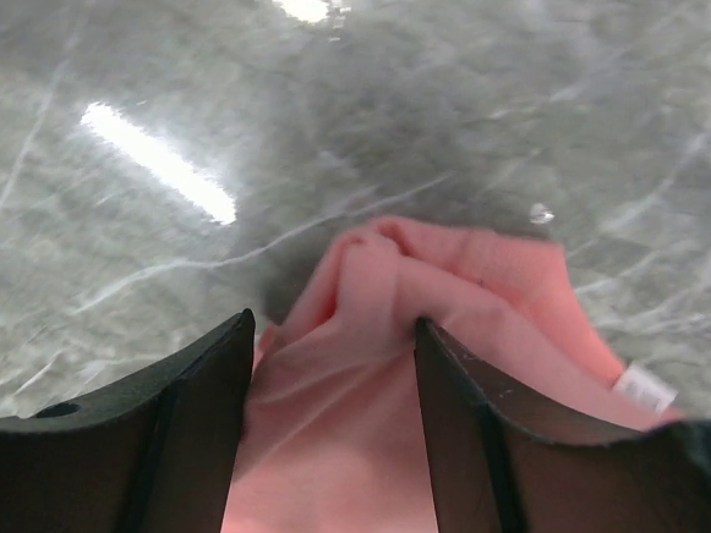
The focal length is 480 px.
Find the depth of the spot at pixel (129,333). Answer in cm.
16.6 cm.
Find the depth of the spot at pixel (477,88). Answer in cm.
13.8 cm.
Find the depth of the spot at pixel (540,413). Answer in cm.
7.7 cm.
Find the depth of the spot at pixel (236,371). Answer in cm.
12.6 cm.
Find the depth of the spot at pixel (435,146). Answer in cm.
14.4 cm.
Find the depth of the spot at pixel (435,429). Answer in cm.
11.5 cm.
